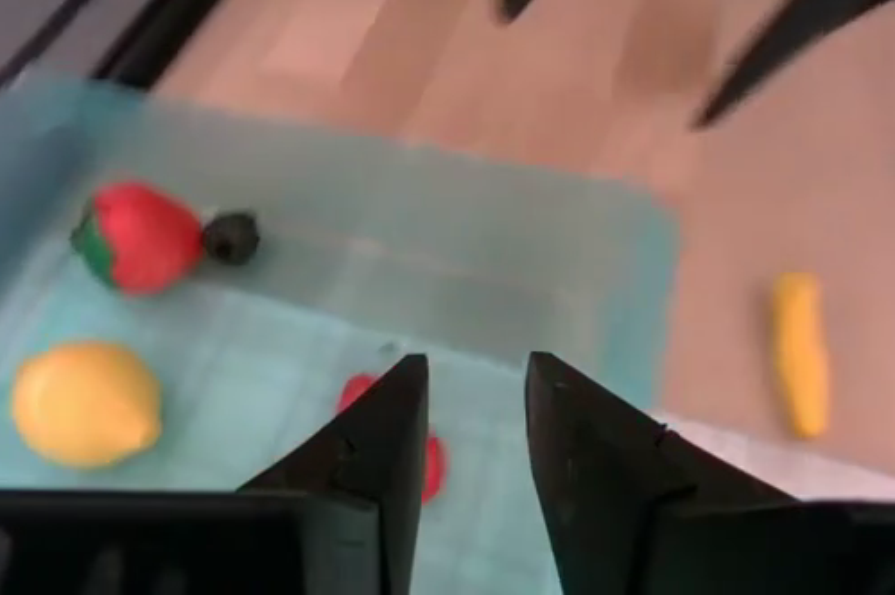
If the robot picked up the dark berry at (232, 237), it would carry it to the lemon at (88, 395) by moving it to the left in the frame.
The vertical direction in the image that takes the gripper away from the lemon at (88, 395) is up.
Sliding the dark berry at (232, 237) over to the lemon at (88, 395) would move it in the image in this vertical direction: down.
